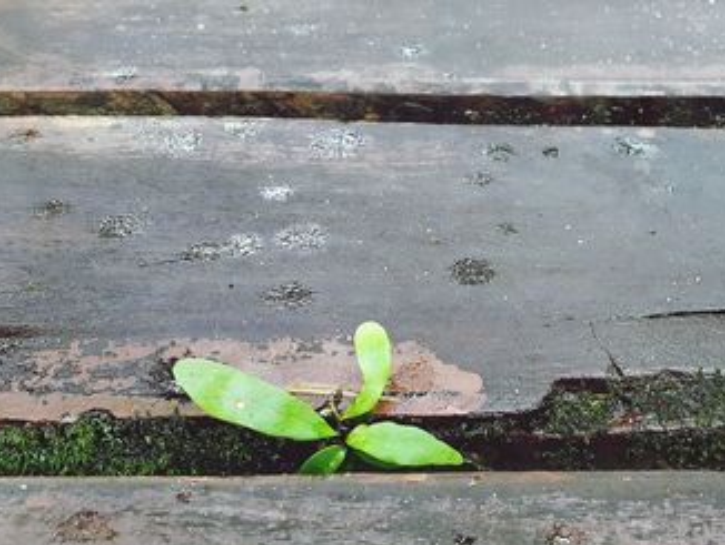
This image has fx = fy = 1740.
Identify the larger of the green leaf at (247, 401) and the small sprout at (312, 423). The small sprout
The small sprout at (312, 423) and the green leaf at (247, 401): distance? 1.9 centimetres
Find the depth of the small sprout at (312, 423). 50.3 centimetres
